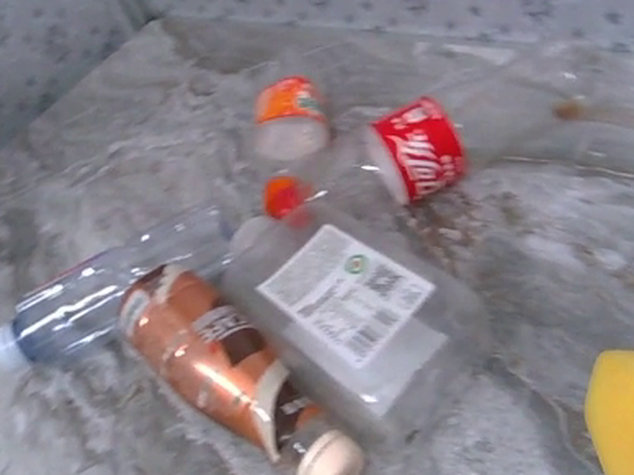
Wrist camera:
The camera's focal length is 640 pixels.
**In the direction the gripper is pointing, how far off is the label at <342, 289>?**
0.215 m.

**Measure the sideways offset of the label at <342, 289> from the jaws.**
Right by 0.041 m.

